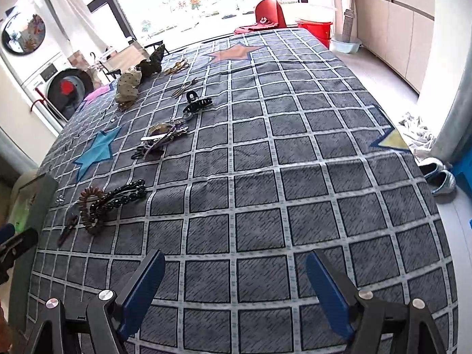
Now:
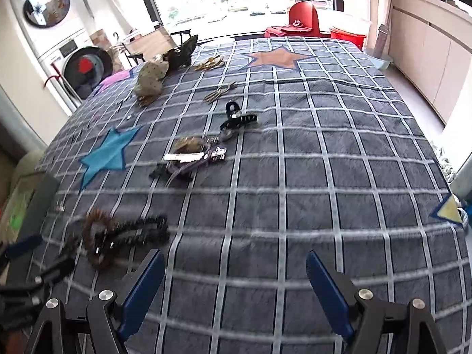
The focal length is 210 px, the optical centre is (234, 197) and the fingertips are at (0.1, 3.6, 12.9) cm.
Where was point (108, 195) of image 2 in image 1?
[99, 179]
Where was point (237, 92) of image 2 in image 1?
[198, 85]
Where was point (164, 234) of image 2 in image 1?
[142, 192]
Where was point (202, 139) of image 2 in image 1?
[169, 123]
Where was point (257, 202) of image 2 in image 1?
[211, 157]
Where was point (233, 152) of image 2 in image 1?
[194, 127]
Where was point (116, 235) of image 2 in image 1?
[106, 201]
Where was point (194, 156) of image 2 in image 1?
[163, 135]
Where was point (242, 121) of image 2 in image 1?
[200, 104]
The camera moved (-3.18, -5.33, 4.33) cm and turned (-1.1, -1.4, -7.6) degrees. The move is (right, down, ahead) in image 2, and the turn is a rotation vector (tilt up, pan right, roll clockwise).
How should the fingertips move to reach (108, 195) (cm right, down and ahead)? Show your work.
Same point in image 1: (99, 179)
Lens distortion: too large to triangulate
Depth ≈ 21.5 cm
Right of the camera ≈ -14.9 cm
Down from the camera ≈ -0.2 cm
From the fingertips = (right, down, depth) - fingertips = (-14.9, -0.2, 21.5) - (0.1, 3.6, 12.9) = (-15.0, -3.8, 8.6) cm
If I closed now, would that point be between the fingertips? no
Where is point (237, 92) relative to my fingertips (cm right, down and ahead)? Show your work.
Same point in image 1: (198, 85)
Lens distortion: too large to triangulate
Depth ≈ 27.2 cm
Right of the camera ≈ 0.4 cm
Down from the camera ≈ -15.0 cm
From the fingertips = (right, down, depth) - fingertips = (0.4, -15.0, 27.2) - (0.1, 3.6, 12.9) = (0.3, -18.6, 14.3) cm
If I closed now, would that point be between the fingertips? no
